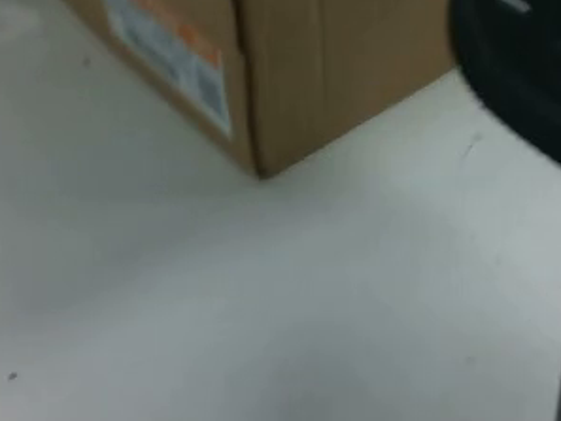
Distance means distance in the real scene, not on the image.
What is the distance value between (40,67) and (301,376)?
9.35 inches

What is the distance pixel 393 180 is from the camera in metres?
0.502

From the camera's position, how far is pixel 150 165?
0.522m

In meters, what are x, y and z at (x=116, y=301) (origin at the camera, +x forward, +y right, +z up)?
(0.468, -0.067, -0.037)

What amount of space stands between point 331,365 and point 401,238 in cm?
7.0

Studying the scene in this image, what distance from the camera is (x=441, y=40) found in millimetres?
529

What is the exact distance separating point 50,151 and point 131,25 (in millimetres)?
71

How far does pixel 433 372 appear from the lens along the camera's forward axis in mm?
432

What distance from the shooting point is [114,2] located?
0.542m

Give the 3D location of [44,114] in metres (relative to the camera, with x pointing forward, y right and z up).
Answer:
(0.554, -0.115, 0.047)

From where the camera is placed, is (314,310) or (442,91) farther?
(442,91)

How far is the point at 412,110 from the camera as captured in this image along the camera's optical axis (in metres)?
0.533

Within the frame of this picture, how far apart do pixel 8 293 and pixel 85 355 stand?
5.0 centimetres

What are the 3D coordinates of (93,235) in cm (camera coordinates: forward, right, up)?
(49.5, -8.1, -1.1)

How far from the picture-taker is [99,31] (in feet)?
1.908

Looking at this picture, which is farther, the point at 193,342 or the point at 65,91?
the point at 65,91

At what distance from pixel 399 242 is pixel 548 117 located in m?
0.173

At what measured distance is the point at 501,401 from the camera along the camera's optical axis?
1.381 feet

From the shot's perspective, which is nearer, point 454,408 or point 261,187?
point 454,408

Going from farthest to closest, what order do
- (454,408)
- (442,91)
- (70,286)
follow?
1. (442,91)
2. (70,286)
3. (454,408)

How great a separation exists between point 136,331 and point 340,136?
13.5 cm

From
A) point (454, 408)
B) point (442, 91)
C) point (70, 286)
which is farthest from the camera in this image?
point (442, 91)

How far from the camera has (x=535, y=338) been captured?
43.9 cm
